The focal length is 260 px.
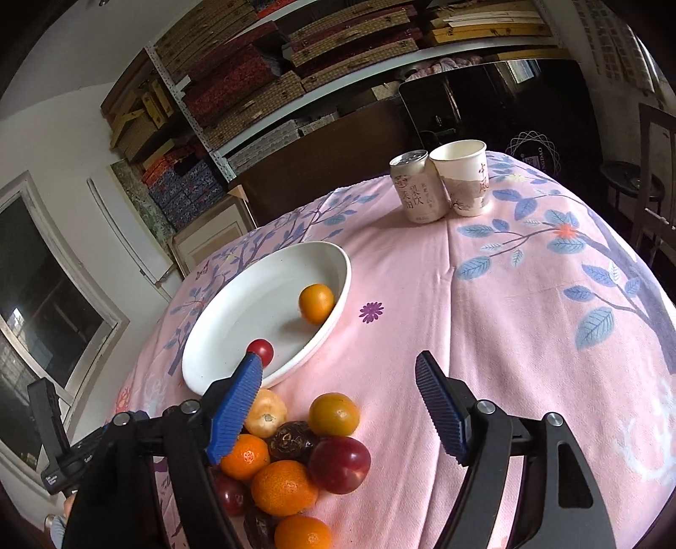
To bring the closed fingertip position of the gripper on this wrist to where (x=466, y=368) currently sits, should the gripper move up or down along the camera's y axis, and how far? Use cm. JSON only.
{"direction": "down", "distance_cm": 2.2}

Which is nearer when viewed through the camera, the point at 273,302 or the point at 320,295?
the point at 320,295

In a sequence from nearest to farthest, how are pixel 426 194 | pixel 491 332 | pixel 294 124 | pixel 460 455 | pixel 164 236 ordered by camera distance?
pixel 460 455 < pixel 491 332 < pixel 426 194 < pixel 294 124 < pixel 164 236

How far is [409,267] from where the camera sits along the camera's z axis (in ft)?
0.920

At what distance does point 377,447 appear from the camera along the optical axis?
156 millimetres

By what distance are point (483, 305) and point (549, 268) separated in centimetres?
7.5

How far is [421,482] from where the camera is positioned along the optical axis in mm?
123

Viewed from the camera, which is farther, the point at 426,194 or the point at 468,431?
the point at 426,194

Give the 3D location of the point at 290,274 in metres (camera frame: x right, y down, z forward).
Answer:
(-0.073, -0.020, 0.381)

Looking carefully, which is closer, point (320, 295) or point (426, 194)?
point (320, 295)

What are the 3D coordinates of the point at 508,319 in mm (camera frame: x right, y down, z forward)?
(132, 25, 172)

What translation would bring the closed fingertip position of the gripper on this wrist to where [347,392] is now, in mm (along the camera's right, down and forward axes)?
(5, 50, 75)

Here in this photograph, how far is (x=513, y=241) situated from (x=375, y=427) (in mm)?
218

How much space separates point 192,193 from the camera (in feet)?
4.218

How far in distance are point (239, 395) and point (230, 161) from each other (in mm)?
1355

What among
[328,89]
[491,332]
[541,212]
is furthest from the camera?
[328,89]

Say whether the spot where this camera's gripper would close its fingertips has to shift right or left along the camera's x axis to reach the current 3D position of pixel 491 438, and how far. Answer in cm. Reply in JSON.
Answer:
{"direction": "right", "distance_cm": 4.2}

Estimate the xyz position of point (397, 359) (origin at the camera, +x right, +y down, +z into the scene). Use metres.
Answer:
(0.047, 0.059, 0.205)

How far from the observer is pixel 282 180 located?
113.2 cm

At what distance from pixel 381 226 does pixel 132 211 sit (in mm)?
1575

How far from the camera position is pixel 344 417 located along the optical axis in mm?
162

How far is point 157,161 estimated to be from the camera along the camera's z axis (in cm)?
116.7

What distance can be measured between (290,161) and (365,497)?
47.69 inches

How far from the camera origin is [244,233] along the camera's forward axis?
48.77 inches

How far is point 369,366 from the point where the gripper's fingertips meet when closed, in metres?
0.093

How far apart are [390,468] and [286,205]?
1.208 m

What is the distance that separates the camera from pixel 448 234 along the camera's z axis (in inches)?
11.33
